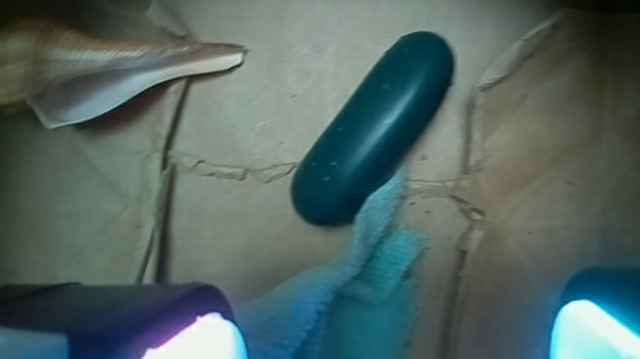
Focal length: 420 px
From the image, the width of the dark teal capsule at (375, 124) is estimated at 1 in.
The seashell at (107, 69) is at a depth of 5 in.
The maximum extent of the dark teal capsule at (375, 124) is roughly 3 in.
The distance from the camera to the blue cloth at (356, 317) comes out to 5 in.
